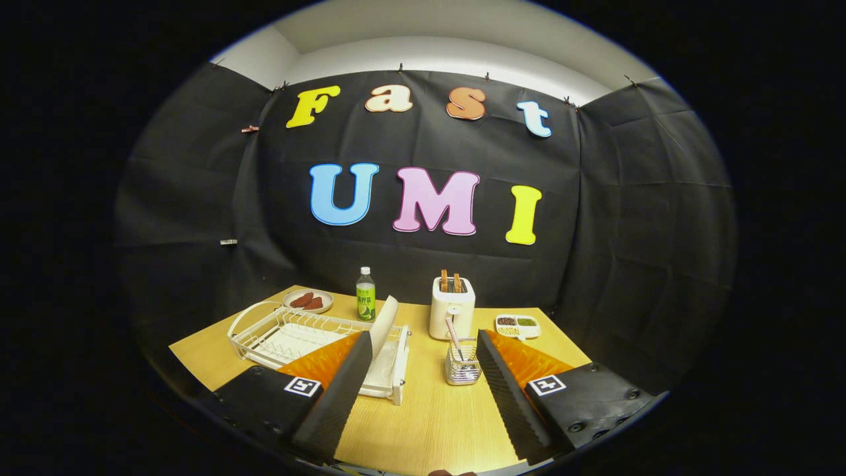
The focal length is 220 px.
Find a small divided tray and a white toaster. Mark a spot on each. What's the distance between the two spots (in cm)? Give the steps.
Small divided tray: pixel (518, 326), depth ≈ 63.4 cm
White toaster: pixel (453, 305), depth ≈ 55.6 cm
Difference across the image ≈ 26.4 cm
Depth difference = 63.4 − 55.6 = 7.8 cm
Total distance = √(difference across the image² + depth difference²) = √(26.4² + 7.8²) = 27.5 cm
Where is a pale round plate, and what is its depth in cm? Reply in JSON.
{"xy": [295, 295], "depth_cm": 73.8}
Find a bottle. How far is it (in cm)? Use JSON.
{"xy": [365, 286], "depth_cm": 63.4}
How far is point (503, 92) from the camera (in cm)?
83.0
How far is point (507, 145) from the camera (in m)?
0.87
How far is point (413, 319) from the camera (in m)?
0.70
